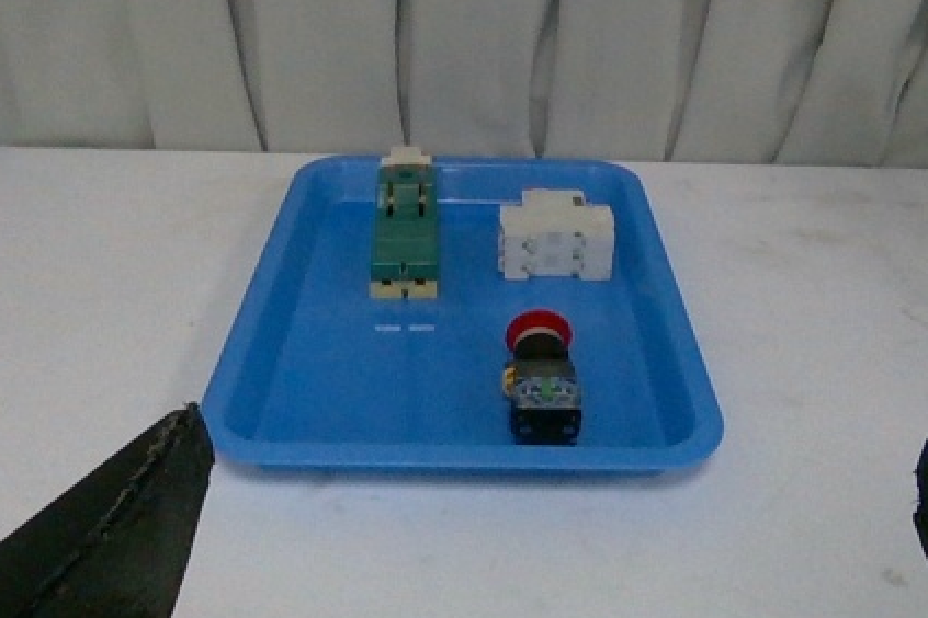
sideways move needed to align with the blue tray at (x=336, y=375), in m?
Seen from the wrist camera, the blue tray at (x=336, y=375) is offset from the fingertips by 0.086 m to the left.
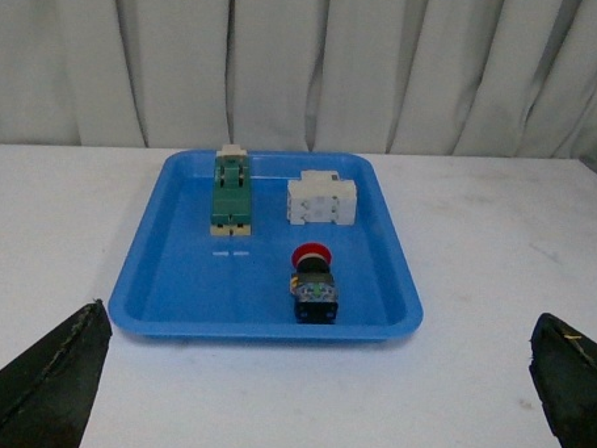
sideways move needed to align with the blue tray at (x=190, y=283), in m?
Seen from the wrist camera, the blue tray at (x=190, y=283) is offset from the fingertips by 0.079 m to the left.
